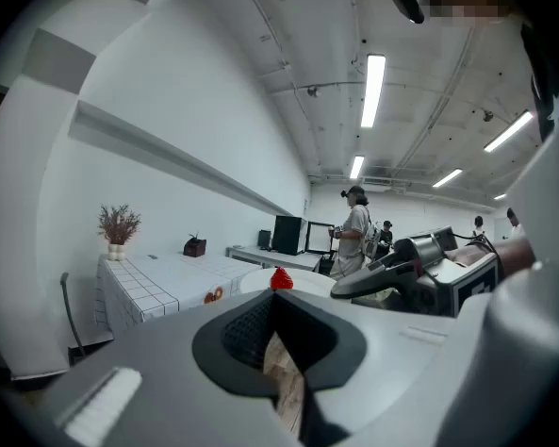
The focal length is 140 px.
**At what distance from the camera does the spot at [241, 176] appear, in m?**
1.399

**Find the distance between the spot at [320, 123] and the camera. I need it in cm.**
236.3

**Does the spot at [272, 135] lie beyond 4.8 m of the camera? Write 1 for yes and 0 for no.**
0

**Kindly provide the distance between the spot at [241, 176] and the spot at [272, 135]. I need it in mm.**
1010

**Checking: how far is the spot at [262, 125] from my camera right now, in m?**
1.612

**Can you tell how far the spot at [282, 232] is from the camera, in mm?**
1755

